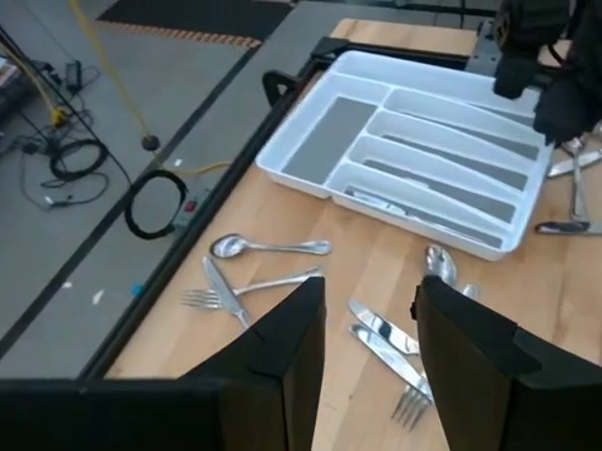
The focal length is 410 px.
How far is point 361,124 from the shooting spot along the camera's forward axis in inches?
26.54

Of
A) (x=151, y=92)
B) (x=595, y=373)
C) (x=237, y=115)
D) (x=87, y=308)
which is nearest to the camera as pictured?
(x=595, y=373)

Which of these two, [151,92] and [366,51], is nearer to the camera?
[366,51]

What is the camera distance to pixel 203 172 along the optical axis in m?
1.930

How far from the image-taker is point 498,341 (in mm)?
67

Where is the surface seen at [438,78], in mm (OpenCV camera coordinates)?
(234, -250, 673)

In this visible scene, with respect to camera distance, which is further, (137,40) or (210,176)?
(137,40)

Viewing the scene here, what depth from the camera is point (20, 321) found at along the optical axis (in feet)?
5.571

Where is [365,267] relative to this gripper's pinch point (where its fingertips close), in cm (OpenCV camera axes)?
(6.7, 3.5, 42.4)

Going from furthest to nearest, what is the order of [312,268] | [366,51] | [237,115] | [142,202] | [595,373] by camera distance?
[237,115], [142,202], [366,51], [312,268], [595,373]

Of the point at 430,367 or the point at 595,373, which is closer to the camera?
the point at 595,373

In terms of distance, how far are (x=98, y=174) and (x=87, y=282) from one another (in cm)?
63.4

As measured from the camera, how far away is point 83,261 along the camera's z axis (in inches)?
71.08

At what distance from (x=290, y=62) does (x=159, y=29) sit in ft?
3.563

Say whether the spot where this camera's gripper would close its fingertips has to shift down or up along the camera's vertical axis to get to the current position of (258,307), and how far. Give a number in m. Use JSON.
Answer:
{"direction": "down", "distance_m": 0.087}

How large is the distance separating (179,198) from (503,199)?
1.477 metres

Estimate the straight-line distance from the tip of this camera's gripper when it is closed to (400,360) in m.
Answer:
0.381

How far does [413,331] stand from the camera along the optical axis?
0.470 metres

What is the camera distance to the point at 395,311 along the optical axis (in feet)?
1.606

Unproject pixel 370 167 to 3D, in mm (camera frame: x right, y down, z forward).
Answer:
(108, -90, 622)

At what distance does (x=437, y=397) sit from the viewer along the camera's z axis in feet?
0.288

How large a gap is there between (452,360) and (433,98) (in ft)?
2.098

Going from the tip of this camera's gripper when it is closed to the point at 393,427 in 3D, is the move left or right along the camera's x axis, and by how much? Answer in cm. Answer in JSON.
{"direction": "right", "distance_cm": 7.8}

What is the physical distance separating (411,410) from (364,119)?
0.457m

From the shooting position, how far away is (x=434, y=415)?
415mm

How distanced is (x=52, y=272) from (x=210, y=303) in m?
1.579

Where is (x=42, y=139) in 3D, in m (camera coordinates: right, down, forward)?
(-1.420, -0.473, 2.348)
